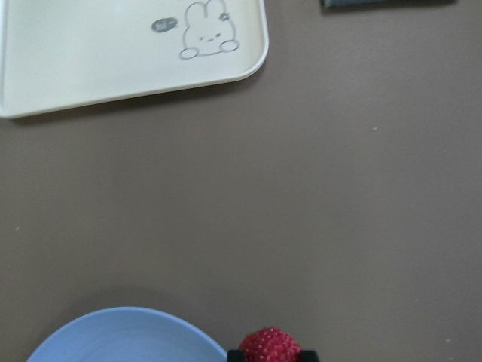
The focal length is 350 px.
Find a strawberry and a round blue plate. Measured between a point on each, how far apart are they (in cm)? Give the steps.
Strawberry: at (269, 345), depth ≈ 15.2 cm
Round blue plate: at (126, 333), depth ≈ 29.6 cm
Difference across the image ≈ 12.5 cm
Depth difference = 29.6 − 15.2 = 14.4 cm
Straight-line distance = √(difference across the image² + depth difference²) = √(12.5² + 14.4²) = 19.1 cm
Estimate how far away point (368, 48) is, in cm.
31.9
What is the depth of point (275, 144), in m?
0.316
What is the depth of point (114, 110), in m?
0.352
